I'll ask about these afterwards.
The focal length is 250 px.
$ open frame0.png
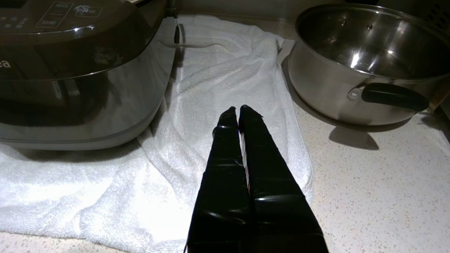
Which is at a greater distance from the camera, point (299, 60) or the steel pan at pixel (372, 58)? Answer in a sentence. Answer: My answer is the steel pan at pixel (372, 58).
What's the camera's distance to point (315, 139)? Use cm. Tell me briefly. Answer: Roughly 41.4 cm from the viewpoint.
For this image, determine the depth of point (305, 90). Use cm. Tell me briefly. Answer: 43.1 cm or so.
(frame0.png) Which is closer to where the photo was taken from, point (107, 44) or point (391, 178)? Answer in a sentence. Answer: Point (107, 44) is nearer.
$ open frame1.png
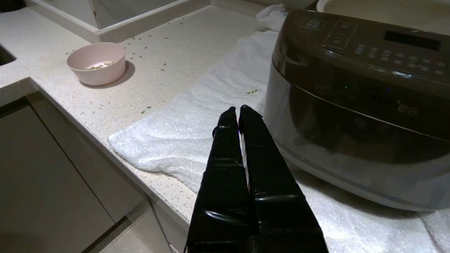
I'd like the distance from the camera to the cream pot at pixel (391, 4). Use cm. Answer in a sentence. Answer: It's 41.4 cm away.
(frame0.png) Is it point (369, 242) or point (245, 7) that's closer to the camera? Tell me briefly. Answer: Looks like point (369, 242).
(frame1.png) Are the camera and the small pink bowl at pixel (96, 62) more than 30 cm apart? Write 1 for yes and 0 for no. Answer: 1
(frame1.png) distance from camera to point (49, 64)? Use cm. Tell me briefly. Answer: 59.3 cm, roughly.
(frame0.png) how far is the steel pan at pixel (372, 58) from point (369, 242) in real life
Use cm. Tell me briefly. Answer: Around 36.0 cm.
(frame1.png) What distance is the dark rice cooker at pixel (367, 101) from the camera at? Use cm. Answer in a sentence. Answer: The dark rice cooker at pixel (367, 101) sits about 21.2 cm away.
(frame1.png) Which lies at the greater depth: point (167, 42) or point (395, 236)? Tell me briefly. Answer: Looks like point (167, 42).
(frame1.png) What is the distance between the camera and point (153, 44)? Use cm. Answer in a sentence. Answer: I'd estimate 66.0 cm.
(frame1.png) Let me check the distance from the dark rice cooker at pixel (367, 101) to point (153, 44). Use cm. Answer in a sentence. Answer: It comes to 58.0 cm.
